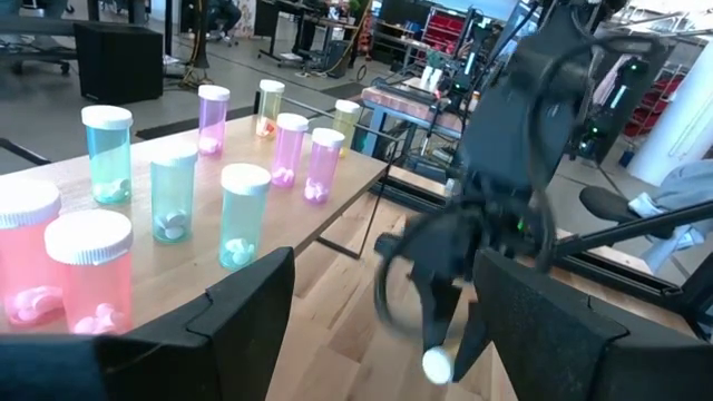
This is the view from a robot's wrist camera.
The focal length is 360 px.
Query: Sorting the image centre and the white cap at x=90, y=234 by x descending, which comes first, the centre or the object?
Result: the centre
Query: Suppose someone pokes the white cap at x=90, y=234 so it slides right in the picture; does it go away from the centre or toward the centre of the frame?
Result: toward the centre
